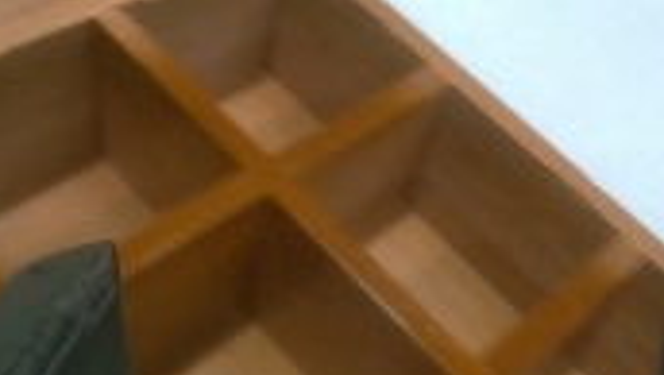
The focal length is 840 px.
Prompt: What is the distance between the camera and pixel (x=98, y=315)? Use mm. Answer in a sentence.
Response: Relative to the camera, pixel (x=98, y=315) sits at a depth of 87 millimetres.

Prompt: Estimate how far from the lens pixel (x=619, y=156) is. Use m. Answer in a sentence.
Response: The camera is separated from pixel (x=619, y=156) by 0.291 metres.

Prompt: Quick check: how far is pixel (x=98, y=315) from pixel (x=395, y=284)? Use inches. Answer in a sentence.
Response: The straight-line distance between pixel (x=98, y=315) and pixel (x=395, y=284) is 3.8 inches.

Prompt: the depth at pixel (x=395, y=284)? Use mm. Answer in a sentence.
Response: From where the picture was taken, pixel (x=395, y=284) is about 175 millimetres away.

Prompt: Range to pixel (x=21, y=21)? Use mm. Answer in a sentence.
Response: Pixel (x=21, y=21) has a depth from the camera of 197 millimetres.

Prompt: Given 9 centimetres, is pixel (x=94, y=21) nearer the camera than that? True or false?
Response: False.

